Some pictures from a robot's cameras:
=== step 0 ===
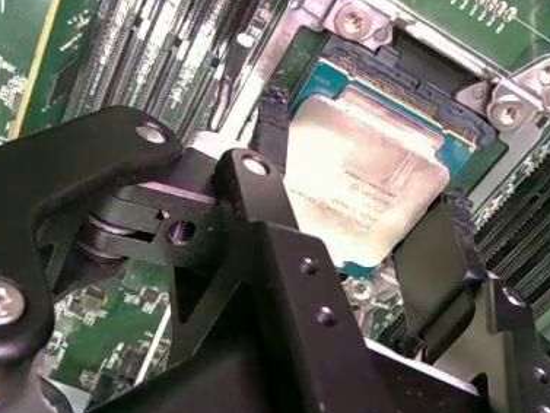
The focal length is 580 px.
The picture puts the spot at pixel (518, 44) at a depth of 14.0 centimetres.
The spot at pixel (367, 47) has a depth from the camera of 14.2 centimetres.
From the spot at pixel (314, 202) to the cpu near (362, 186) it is 1.3 centimetres.
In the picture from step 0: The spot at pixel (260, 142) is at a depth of 12.5 centimetres.
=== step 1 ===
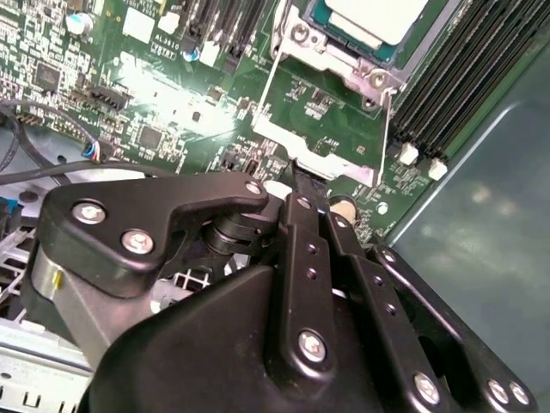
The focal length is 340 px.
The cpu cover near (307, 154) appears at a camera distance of 18.2 centimetres.
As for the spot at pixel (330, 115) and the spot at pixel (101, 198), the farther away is the spot at pixel (330, 115).
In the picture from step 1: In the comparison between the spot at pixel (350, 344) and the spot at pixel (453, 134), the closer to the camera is the spot at pixel (350, 344).
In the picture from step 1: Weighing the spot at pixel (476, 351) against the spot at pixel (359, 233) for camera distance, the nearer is the spot at pixel (476, 351).
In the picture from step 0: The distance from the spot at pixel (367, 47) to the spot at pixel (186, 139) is 5.4 centimetres.
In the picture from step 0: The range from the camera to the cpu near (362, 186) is 14.7 centimetres.
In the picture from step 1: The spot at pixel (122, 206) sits 7.7 centimetres from the camera.
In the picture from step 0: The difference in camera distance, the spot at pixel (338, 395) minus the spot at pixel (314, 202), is -8.4 centimetres.
